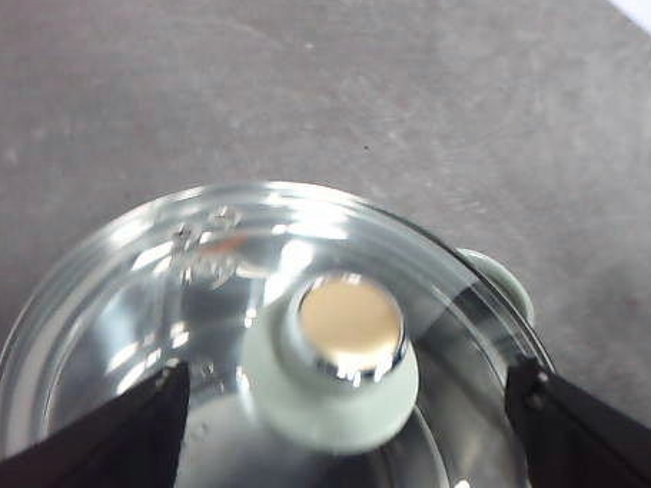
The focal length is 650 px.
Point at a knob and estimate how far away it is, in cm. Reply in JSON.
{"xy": [334, 362], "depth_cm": 22.4}
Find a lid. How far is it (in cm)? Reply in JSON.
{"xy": [266, 348], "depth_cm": 24.8}
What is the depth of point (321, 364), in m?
0.225
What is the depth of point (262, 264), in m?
0.337
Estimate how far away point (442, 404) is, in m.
0.365
